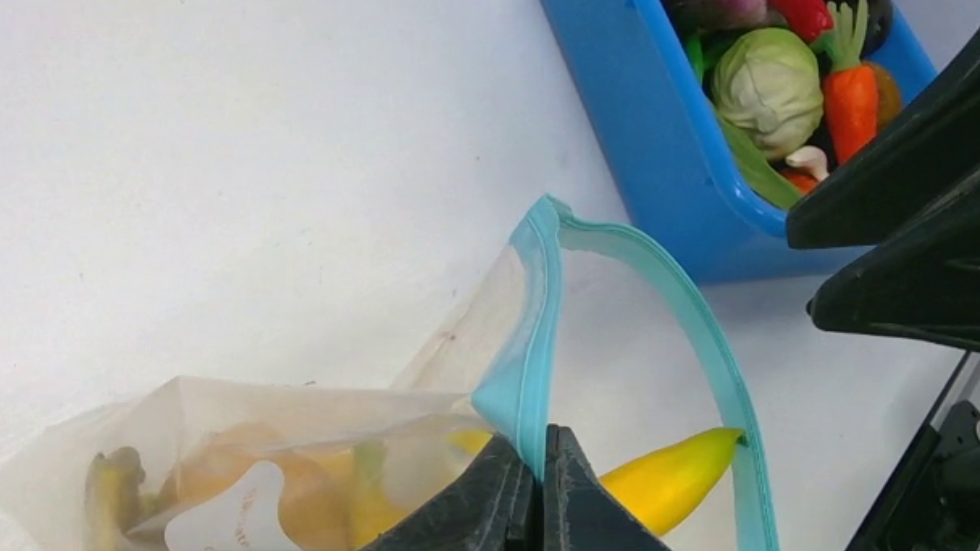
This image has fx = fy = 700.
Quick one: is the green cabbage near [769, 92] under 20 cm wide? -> Yes
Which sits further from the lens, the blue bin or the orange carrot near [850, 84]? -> orange carrot
